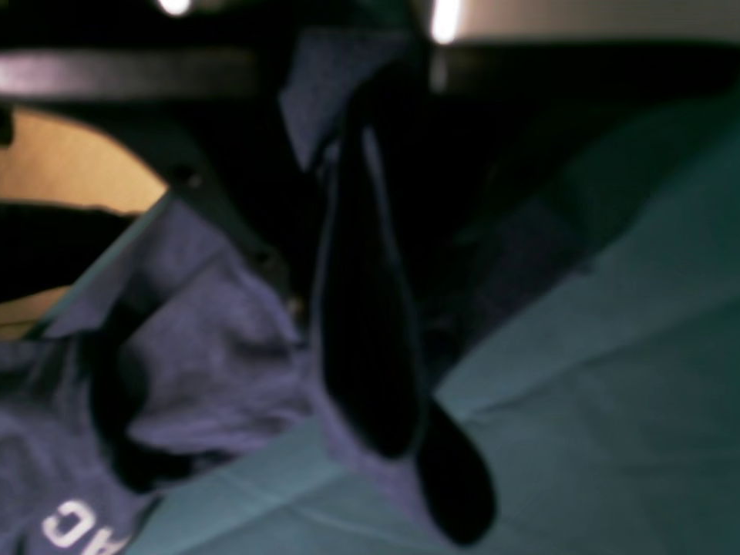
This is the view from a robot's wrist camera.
Prompt: checking depth order, the spot at x=604, y=331 or the spot at x=339, y=506 nearer the camera? Reply in plain English.
Response: For the spot at x=604, y=331 versus the spot at x=339, y=506, closer to the camera is the spot at x=604, y=331.

Prompt: checking depth order, the spot at x=20, y=349 or the spot at x=493, y=437 nearer the camera? Reply in plain English.
Response: For the spot at x=20, y=349 versus the spot at x=493, y=437, closer to the camera is the spot at x=493, y=437.

Prompt: checking depth order, the spot at x=725, y=481 or the spot at x=93, y=158 nearer the camera? Reply in plain English.
Response: For the spot at x=725, y=481 versus the spot at x=93, y=158, closer to the camera is the spot at x=725, y=481.

Prompt: How far apart are the spot at x=493, y=437 and the spot at x=637, y=459 in real space, point to point? In cm, please. Reply in plain English.
Response: Going straight from the spot at x=493, y=437 to the spot at x=637, y=459 covers 4.6 centimetres.

